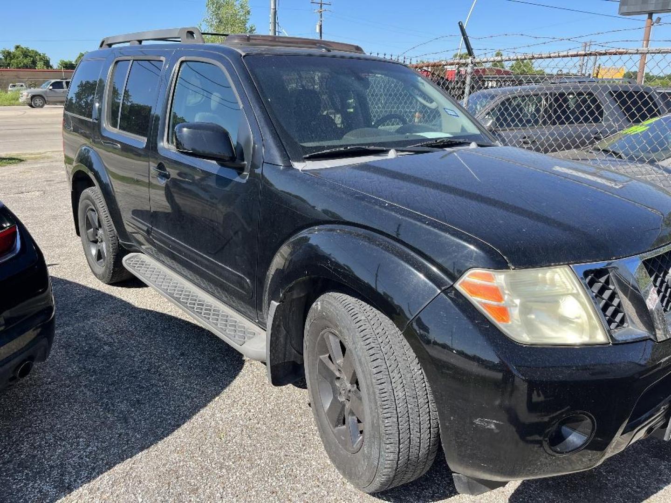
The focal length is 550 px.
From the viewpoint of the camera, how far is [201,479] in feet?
8.07

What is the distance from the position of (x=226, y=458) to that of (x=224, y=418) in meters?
0.33

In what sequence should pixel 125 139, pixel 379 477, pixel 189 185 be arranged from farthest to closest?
1. pixel 125 139
2. pixel 189 185
3. pixel 379 477

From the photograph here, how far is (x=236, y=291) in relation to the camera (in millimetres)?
3002

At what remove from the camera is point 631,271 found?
6.33 ft

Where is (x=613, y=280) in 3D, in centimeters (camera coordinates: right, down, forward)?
(96, 10, 188)

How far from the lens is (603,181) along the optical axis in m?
2.57

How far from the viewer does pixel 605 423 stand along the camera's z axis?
5.98 ft

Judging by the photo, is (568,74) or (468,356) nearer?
(468,356)

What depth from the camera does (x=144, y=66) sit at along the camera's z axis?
3.87 metres

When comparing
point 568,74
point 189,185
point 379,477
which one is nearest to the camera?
point 379,477

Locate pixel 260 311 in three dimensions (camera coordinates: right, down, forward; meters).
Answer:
(-0.39, 0.31, 2.85)

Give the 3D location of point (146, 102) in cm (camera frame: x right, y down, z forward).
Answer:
(-130, -102, 374)

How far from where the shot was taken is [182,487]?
241 cm

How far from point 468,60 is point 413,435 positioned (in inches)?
249

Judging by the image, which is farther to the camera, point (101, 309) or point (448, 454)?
point (101, 309)

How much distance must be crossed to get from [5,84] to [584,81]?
58.1m

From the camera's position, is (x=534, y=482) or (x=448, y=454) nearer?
(x=448, y=454)

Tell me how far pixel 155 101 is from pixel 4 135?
18.9 meters

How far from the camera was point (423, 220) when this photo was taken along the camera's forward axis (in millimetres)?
1990

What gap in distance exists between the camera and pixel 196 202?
10.2 ft

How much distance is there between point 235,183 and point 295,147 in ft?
1.24

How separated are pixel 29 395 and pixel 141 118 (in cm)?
190
